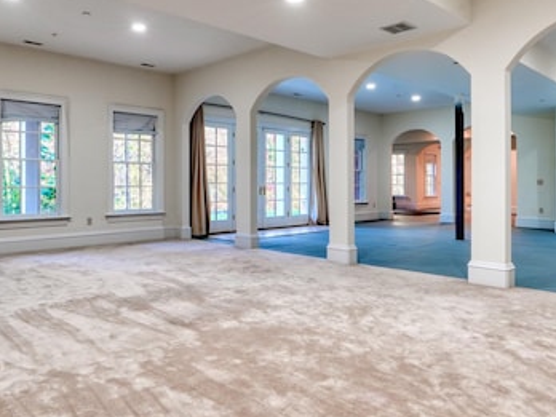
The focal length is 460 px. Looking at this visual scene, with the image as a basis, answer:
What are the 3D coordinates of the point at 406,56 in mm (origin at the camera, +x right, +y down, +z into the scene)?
(1843, -2192, 6485)

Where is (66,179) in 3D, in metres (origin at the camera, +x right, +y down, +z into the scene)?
(-3.41, -0.48, 7.28)

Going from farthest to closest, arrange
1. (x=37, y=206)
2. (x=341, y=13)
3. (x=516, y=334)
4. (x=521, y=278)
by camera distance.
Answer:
(x=37, y=206) > (x=521, y=278) > (x=341, y=13) > (x=516, y=334)

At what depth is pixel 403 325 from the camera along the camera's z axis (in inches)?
137

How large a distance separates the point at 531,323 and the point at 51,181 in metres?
6.77

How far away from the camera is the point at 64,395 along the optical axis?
232cm

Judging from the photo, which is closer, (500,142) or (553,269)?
(500,142)

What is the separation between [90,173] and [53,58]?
1.91 m

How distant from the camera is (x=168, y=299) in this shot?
4209 millimetres

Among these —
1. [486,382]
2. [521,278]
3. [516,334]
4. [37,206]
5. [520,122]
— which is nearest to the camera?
[486,382]

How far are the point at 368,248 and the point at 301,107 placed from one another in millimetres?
4954

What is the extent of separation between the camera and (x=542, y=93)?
327 inches

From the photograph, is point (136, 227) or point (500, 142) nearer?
point (500, 142)

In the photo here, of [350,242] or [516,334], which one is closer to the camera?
[516,334]

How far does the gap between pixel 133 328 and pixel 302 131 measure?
8766mm

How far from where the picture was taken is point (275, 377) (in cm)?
254

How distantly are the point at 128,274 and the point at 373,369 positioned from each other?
352 centimetres

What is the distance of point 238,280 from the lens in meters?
5.04

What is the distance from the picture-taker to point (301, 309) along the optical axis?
3.91m

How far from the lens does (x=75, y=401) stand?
2257 mm

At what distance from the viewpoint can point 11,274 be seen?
208 inches

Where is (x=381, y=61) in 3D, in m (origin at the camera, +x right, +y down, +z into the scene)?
(1.28, -1.84, 5.62)

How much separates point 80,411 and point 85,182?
19.7ft
